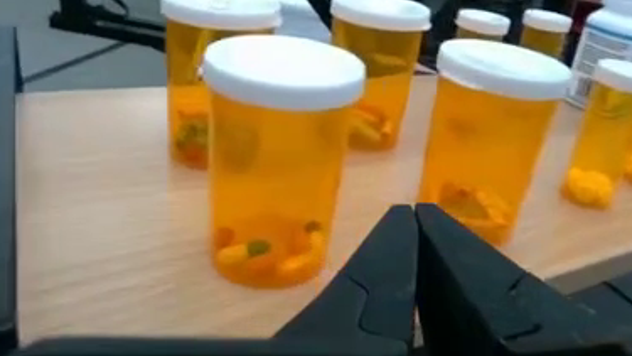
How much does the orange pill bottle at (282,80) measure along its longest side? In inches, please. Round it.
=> 3 in
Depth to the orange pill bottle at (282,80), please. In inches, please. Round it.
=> 5 in
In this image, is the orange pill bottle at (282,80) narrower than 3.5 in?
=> yep
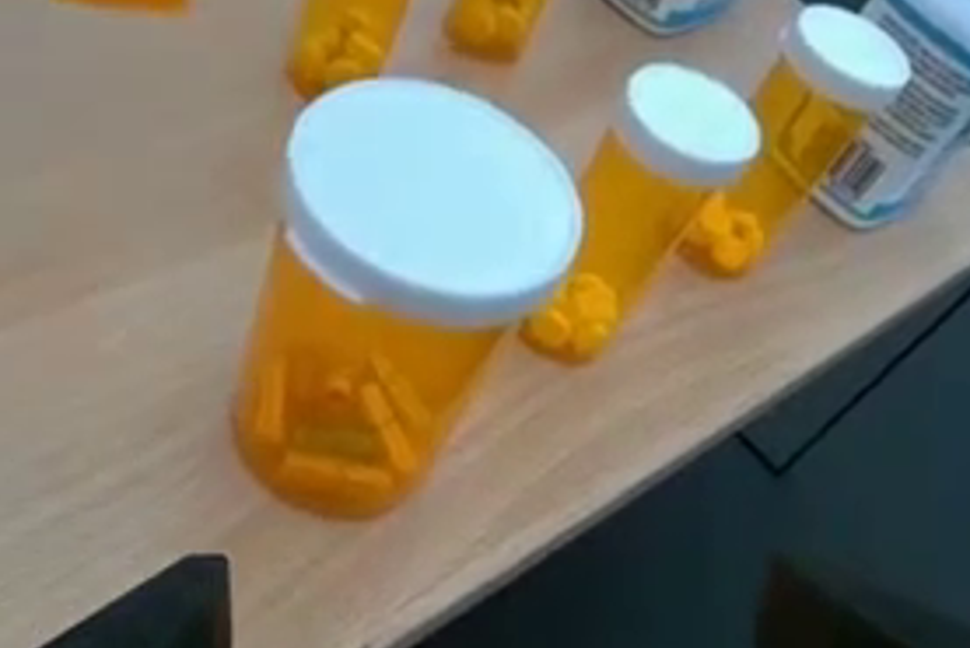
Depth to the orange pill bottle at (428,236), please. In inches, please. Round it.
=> 6 in
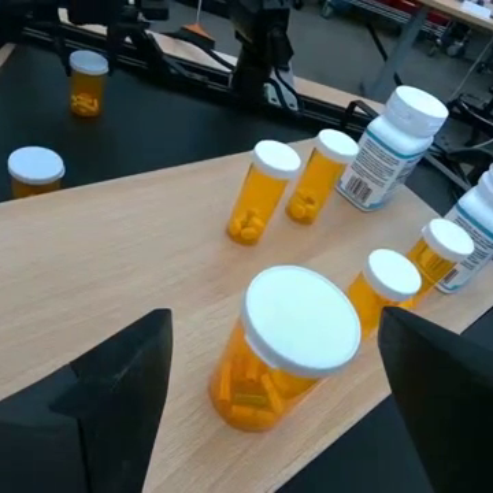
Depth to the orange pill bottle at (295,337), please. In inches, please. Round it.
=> 6 in
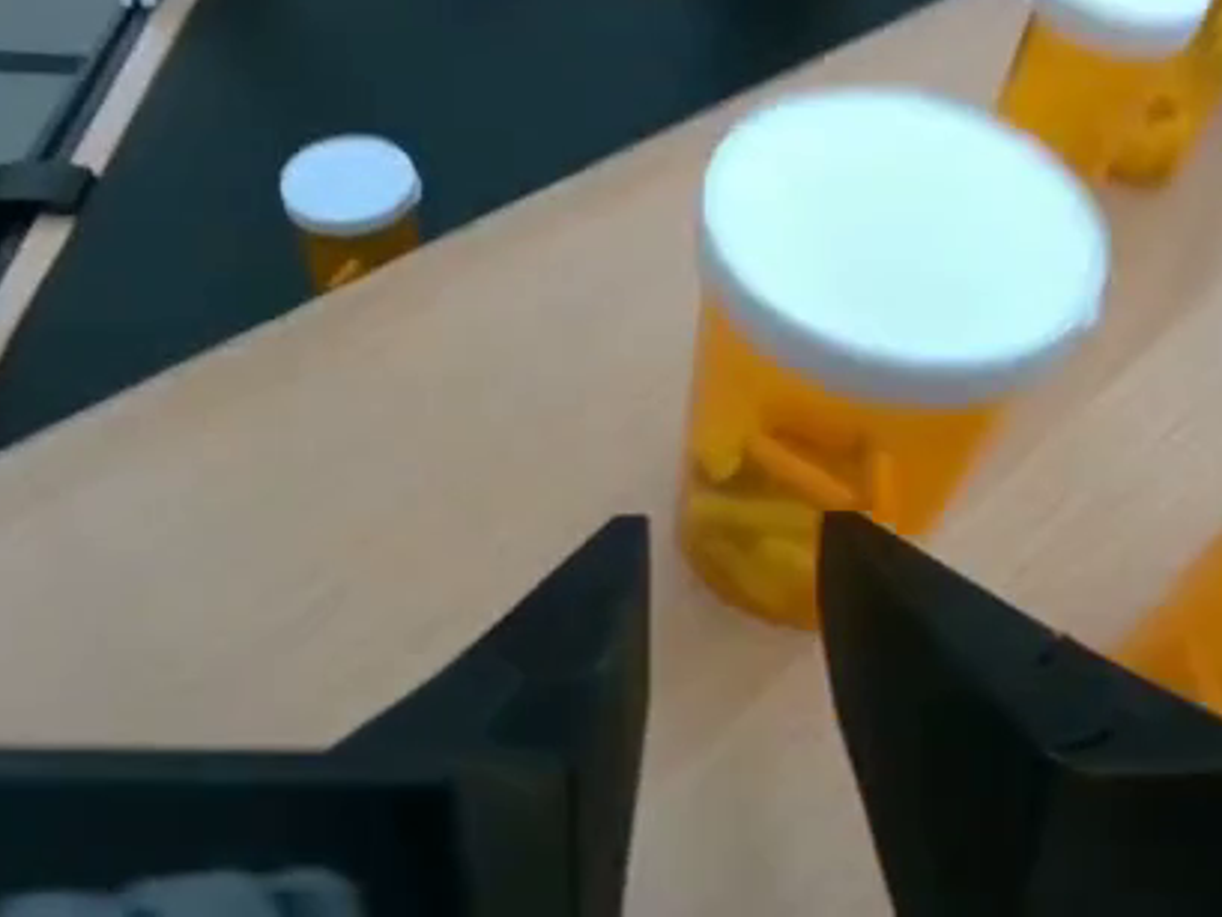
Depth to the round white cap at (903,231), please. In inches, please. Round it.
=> 4 in
